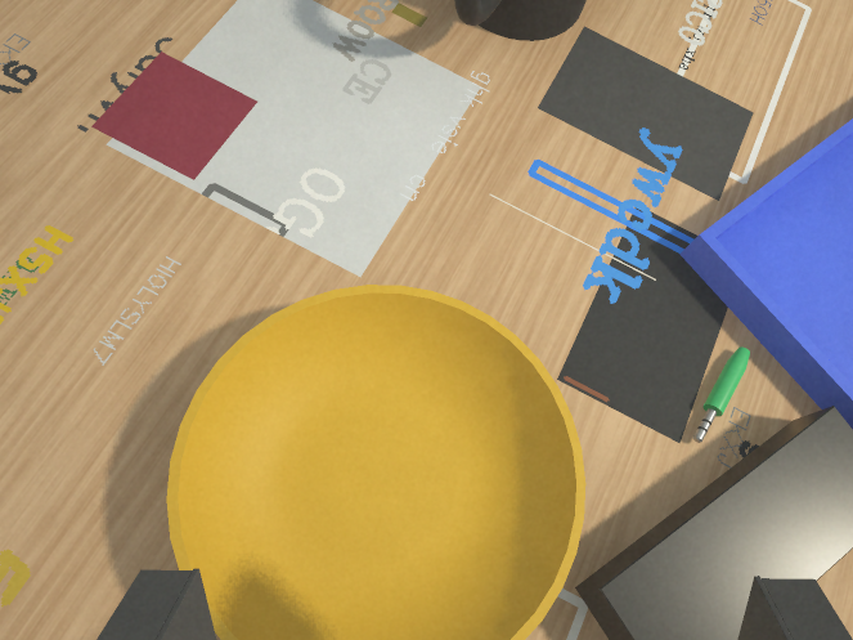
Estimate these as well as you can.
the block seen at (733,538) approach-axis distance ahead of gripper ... 77mm.
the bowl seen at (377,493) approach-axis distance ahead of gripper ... 86mm.
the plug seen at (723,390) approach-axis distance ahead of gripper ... 128mm.
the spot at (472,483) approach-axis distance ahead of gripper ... 93mm.
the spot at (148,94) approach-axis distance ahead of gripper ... 185mm.
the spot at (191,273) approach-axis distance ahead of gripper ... 134mm.
